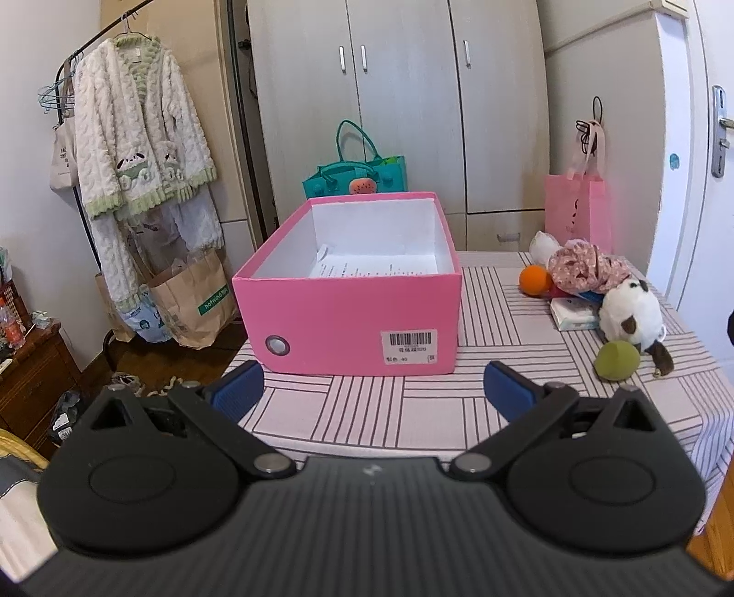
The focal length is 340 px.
I'd like to know the distance between the printed paper sheet at <373, 267> and the open pink cardboard shoebox at <348, 317>. I need it in cm.
Answer: 25.5 centimeters
Let me know the depth of the cream knitted cardigan at <137, 133>. I need it in cm.
Answer: 85.2 centimeters
In this picture, how far from the camera is the open pink cardboard shoebox at <348, 317> in cm?
Answer: 29.7 centimeters
